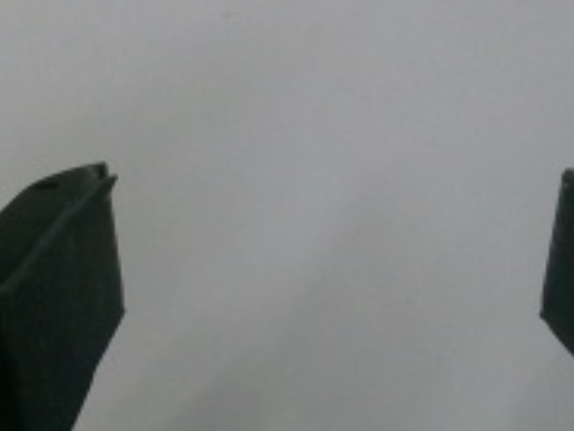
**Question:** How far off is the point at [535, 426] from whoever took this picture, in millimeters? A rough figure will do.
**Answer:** 150 mm

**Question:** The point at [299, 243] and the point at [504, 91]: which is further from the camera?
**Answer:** The point at [504, 91]

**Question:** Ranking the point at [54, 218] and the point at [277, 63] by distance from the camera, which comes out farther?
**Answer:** The point at [277, 63]

